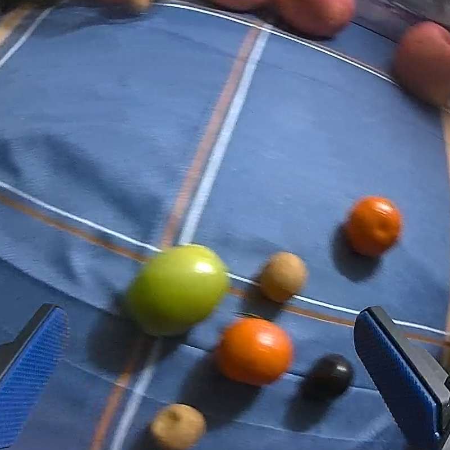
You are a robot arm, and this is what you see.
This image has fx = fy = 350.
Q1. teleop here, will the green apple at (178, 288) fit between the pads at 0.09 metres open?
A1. yes

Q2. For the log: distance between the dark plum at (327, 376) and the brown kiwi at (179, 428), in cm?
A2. My estimate is 8 centimetres.

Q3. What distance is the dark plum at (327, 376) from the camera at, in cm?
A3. I'd estimate 15 centimetres.

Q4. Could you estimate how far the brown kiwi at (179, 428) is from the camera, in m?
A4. About 0.14 metres from the camera.

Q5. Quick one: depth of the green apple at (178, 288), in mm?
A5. About 151 millimetres.

